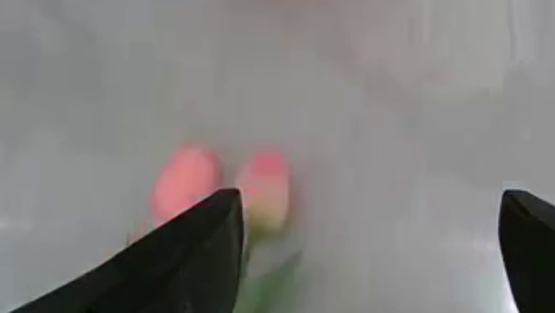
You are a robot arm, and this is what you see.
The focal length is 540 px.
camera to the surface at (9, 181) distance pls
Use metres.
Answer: 0.353
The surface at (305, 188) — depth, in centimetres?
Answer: 30.5
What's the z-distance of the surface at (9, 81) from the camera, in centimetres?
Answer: 37.1
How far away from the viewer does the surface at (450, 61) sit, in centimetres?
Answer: 30.2
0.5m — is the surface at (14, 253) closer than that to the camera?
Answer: yes
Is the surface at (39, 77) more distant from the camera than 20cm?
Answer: yes
